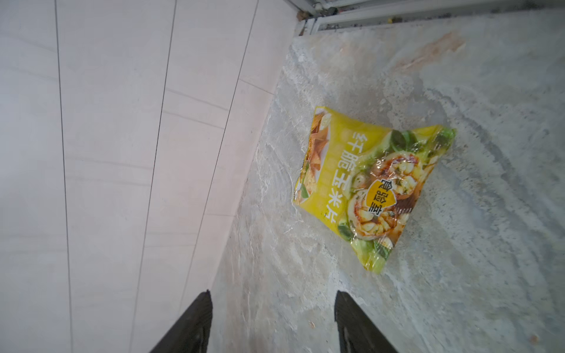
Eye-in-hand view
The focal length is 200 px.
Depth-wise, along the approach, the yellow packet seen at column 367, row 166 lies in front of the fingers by 11.2 cm.
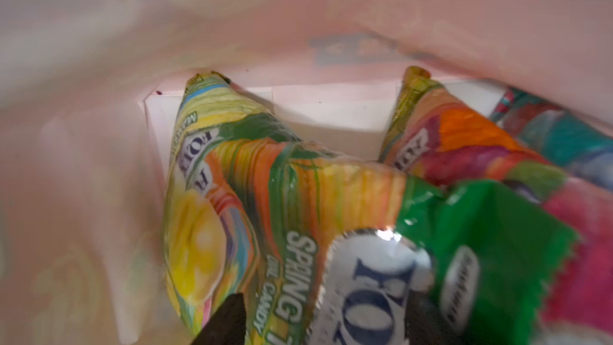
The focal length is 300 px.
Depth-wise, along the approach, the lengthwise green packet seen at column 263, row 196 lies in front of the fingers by 2.4 cm.
